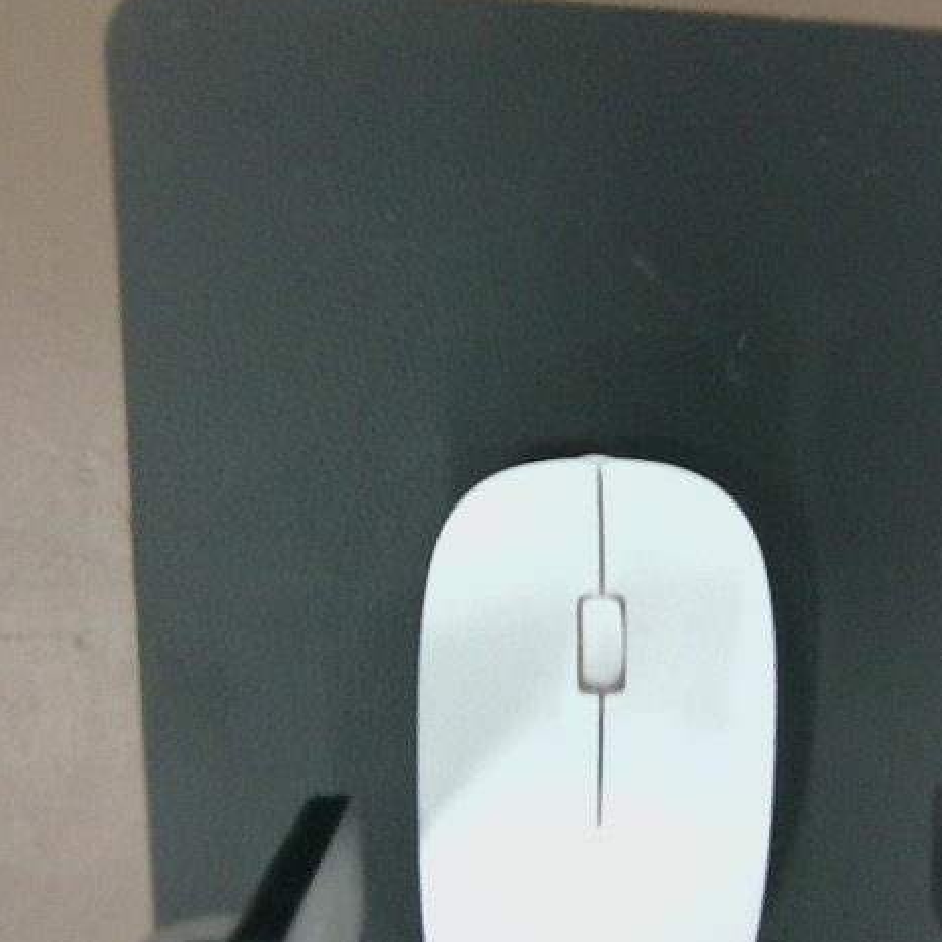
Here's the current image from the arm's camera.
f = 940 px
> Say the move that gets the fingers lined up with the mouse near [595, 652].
1 cm left; 3 cm up
